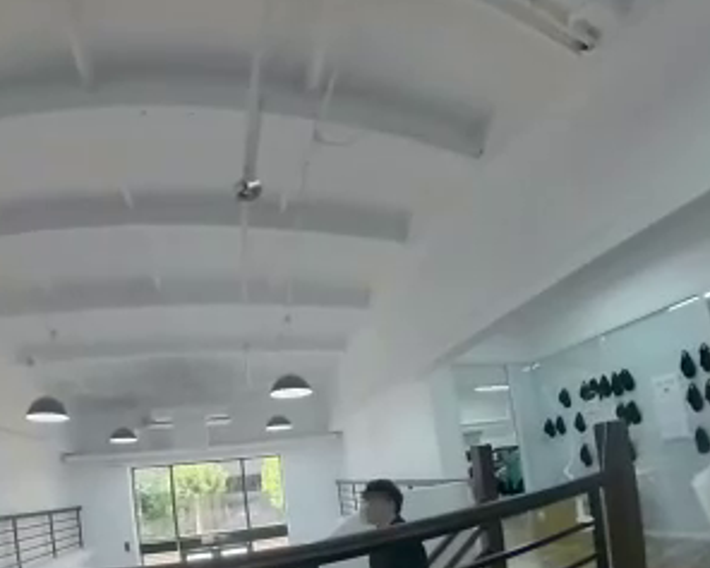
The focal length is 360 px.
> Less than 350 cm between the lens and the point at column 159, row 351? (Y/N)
N
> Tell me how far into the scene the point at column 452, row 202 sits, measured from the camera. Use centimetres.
The depth is 340.3 cm.
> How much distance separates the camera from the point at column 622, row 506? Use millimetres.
It's 1263 mm away.
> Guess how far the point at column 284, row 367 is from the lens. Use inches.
Estimated at 262.7 in.
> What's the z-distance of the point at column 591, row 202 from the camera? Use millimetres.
Roughly 1898 mm.
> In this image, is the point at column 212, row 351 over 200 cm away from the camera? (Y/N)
Y
